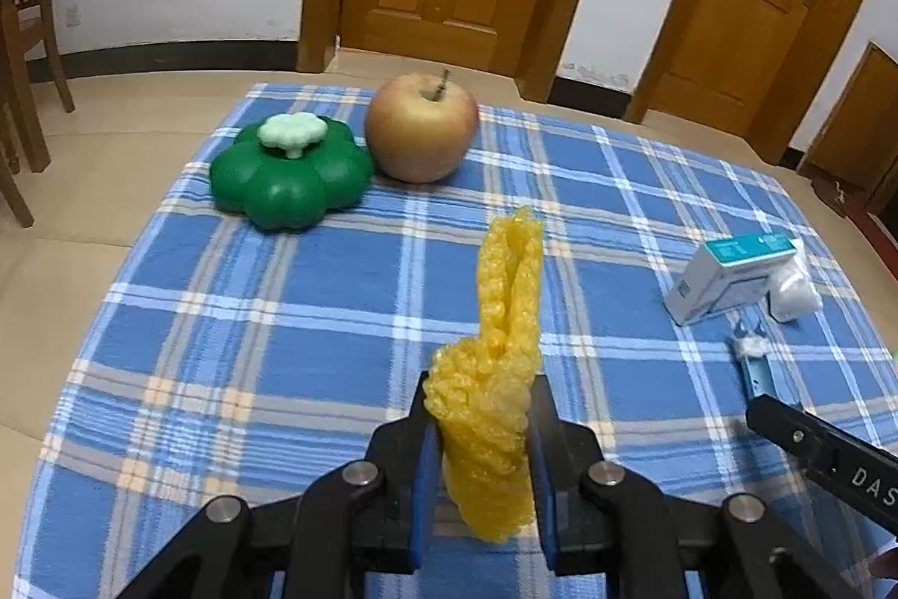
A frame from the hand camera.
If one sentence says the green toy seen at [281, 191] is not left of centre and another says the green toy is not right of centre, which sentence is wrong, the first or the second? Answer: the first
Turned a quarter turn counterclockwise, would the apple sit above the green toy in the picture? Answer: yes
